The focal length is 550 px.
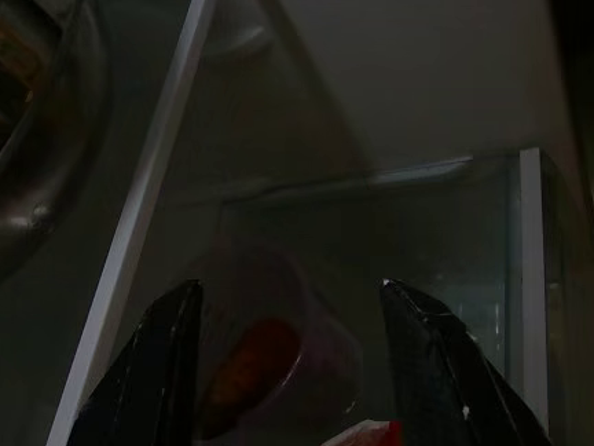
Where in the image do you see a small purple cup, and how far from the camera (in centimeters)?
(268, 370), 32.4 centimeters

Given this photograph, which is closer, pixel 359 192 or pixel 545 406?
pixel 545 406

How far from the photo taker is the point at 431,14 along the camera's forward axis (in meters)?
0.327

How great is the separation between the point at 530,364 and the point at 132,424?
32.2 centimetres

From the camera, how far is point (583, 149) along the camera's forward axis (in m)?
0.450

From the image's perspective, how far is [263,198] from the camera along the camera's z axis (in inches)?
18.83

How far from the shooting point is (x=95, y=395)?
77mm

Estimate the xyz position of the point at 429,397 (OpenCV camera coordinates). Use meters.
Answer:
(0.020, 0.027, 0.085)

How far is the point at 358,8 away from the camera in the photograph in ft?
1.084

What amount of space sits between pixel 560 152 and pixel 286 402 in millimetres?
271

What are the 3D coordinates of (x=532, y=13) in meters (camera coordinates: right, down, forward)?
(0.134, -0.119, 0.322)

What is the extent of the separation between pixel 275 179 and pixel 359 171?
74 millimetres

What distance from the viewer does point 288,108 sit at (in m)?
0.409

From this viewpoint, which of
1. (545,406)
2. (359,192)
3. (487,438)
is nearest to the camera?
(487,438)

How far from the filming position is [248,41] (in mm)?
360

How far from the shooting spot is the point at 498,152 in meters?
0.416

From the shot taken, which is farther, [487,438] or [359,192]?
[359,192]
